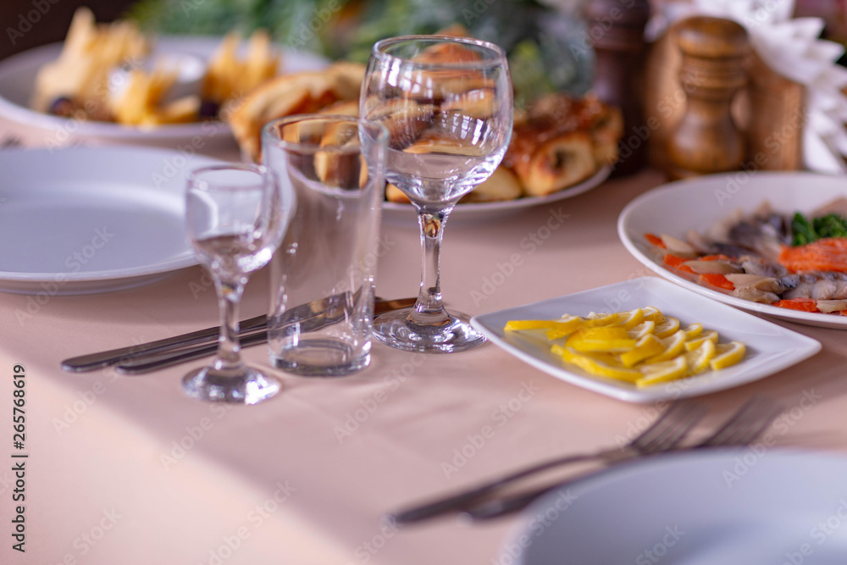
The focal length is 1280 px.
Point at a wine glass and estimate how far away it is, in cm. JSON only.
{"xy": [436, 155], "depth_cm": 64.1}
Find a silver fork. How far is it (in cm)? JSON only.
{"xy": [635, 448], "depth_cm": 57.2}
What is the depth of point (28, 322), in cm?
67.5
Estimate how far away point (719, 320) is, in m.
0.671
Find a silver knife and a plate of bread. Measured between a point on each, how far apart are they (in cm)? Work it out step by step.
Silver knife: at (209, 337), depth ~ 64.9 cm
Plate of bread: at (526, 167), depth ~ 84.1 cm
Offset across the image ~ 20.5 cm
Depth offset = 84.1 - 64.9 = 19.2 cm
Total distance = sqrt(offset across the image**2 + depth offset**2) = sqrt(20.5**2 + 19.2**2) = 28.1 cm
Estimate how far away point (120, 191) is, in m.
0.850
